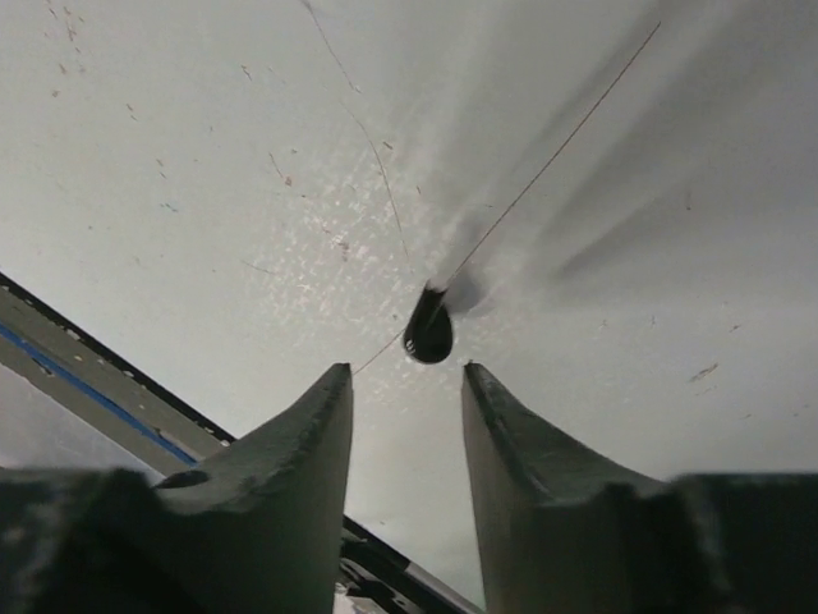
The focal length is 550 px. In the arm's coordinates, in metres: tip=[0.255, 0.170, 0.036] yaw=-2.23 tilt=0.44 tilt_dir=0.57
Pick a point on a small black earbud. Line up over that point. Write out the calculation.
Small black earbud: pixel (430, 329)
Spot straight below the gripper: (441, 315)
Error right in the picture ≈ -0.003 m
Error up in the picture ≈ -0.005 m
Picture right, in the arm's axes = (cos(yaw), sin(yaw)) = (cos(-2.23), sin(-2.23)) = (-0.612, -0.790)
Picture up, in the arm's axes = (-sin(yaw), cos(yaw)) = (0.790, -0.612)
Move = error right × picture right + error up × picture up = -0.003 × (-0.612, -0.790) + (-0.005) × (0.790, -0.612) = (-0.002, 0.005) m
New position = tip + move = (0.255, 0.170) + (-0.002, 0.005) = (0.253, 0.175) m
Length of the move = √((-0.002)² + 0.005²) = 0.005 m
Lined up before the move (within 0.02 m)? 0.005 < 0.02, so yes
